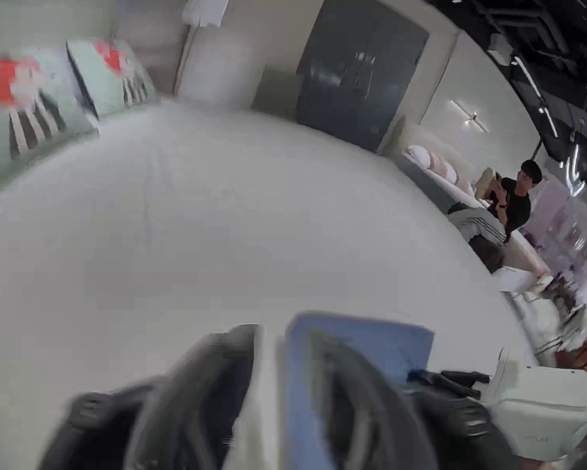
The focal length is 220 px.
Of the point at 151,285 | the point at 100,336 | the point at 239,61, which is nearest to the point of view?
the point at 100,336

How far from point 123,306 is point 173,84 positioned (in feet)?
8.906

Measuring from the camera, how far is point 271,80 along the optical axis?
163.6cm

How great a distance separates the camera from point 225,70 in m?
2.012

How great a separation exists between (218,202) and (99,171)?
0.267 metres

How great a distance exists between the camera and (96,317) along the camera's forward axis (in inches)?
6.14

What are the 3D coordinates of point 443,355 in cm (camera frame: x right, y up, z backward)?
(24.4, -19.4, -27.4)

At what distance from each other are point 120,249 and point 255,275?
0.600 ft

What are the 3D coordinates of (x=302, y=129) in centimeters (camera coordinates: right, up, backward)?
(5.0, 57.5, -113.6)

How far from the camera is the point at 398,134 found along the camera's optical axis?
8.706 ft

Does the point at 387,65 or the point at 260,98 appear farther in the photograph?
the point at 387,65

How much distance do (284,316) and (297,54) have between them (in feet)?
9.282

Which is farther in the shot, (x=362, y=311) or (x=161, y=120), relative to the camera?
(x=161, y=120)

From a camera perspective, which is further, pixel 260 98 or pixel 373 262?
pixel 260 98

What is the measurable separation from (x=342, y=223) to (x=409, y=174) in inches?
96.44

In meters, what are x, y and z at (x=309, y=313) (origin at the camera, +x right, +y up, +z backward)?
(0.020, -0.097, -0.263)

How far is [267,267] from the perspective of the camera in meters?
0.300

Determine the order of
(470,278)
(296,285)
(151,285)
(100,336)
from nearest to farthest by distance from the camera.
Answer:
(100,336), (151,285), (296,285), (470,278)

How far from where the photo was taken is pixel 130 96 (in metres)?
0.598

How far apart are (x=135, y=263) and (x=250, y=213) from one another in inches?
8.17

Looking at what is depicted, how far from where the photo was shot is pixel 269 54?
198.7 centimetres

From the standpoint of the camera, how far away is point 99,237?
22.3 centimetres

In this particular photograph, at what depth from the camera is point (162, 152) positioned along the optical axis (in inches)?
17.71
